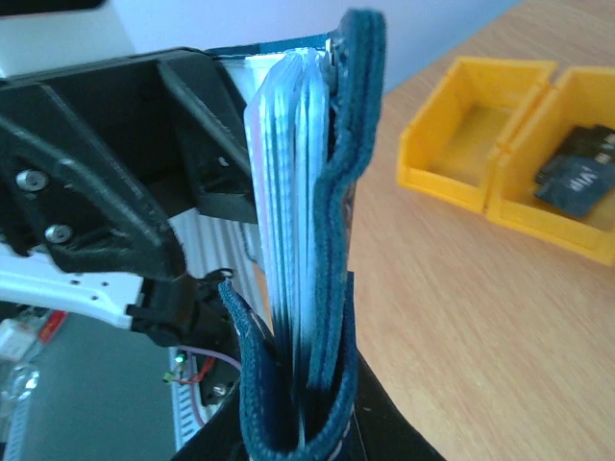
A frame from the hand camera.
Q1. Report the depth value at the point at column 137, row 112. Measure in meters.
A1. 0.146

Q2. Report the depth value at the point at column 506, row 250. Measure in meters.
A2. 0.412

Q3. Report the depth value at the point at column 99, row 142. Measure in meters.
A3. 0.108

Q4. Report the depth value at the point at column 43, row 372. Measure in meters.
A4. 0.712

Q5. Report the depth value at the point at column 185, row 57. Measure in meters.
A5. 0.147

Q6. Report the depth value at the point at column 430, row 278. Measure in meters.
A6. 0.438

